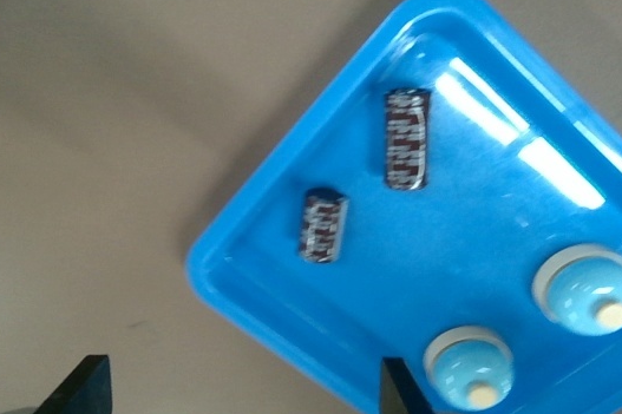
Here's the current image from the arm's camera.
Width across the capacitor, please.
approx. 29 millimeters
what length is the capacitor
approx. 50 millimeters
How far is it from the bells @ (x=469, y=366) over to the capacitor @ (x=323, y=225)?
approx. 158 millimeters
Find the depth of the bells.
approx. 339 millimeters
